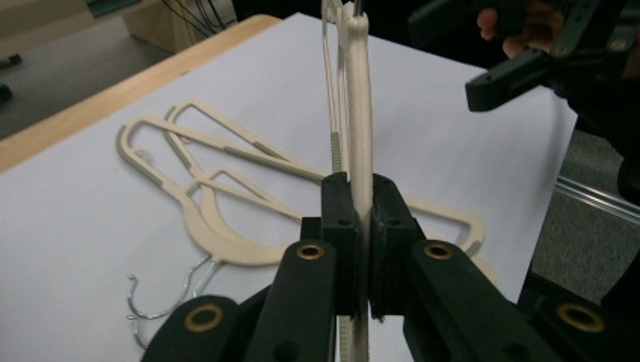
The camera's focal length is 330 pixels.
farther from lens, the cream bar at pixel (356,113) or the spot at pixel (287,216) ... The spot at pixel (287,216).
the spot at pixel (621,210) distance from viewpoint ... 42.1 inches.
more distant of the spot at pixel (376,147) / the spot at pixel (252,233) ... The spot at pixel (376,147).
